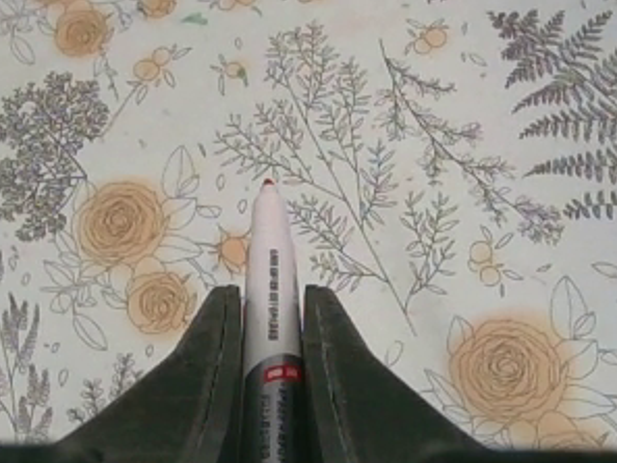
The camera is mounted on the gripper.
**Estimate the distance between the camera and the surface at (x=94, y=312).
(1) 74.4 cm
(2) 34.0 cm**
(2)

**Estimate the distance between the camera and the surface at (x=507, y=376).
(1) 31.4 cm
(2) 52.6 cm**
(1)

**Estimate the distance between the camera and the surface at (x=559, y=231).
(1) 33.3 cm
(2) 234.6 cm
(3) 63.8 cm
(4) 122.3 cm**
(1)

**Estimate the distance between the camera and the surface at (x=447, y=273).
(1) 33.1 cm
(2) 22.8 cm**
(1)

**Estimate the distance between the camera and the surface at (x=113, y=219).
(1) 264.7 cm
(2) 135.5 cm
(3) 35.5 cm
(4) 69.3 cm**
(3)

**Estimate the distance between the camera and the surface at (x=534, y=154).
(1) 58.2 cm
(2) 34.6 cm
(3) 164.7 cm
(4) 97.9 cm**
(2)

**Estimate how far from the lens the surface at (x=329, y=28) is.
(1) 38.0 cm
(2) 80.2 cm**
(1)

